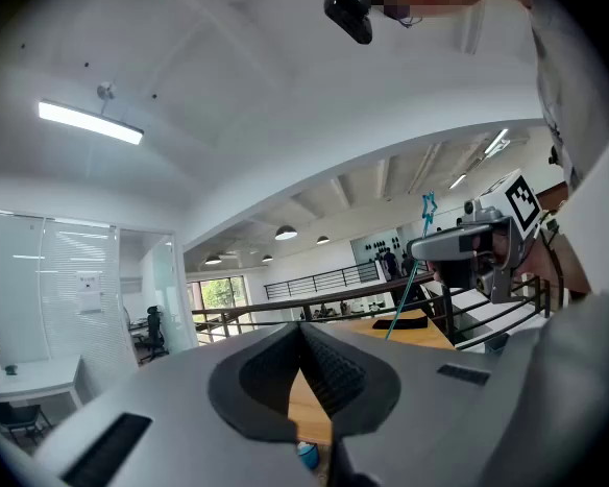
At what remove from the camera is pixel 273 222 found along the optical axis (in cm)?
557.3

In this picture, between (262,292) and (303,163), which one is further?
(262,292)

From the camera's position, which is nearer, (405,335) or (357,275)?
(405,335)

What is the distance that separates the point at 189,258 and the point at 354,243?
6.424 m

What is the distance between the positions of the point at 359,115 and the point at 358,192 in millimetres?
4385

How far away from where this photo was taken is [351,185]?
4.835 metres

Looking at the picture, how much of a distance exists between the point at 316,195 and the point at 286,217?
53.42 inches

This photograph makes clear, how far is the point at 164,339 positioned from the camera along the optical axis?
1.986m

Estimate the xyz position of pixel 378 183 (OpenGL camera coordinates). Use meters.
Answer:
(2.457, 2.025, -4.825)

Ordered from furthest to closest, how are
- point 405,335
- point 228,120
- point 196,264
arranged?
point 196,264
point 228,120
point 405,335

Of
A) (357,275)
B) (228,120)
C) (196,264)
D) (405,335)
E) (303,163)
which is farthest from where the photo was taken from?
(357,275)

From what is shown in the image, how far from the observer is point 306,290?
7.141 m

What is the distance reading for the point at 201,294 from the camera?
5079 mm

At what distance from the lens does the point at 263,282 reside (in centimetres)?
771.1

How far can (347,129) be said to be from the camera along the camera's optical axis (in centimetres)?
127.0

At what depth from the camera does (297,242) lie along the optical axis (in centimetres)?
698.9

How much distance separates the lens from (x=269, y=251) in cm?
731.9

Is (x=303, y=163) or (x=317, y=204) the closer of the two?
(x=303, y=163)

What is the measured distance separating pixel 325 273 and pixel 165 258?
591.0cm

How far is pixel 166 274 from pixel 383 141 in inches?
127.79

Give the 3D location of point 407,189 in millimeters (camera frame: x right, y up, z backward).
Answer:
(4060, 2152, -5452)

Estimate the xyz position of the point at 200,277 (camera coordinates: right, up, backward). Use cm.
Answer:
(-334.2, -110.7, -444.4)

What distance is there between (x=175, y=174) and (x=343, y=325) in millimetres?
3285
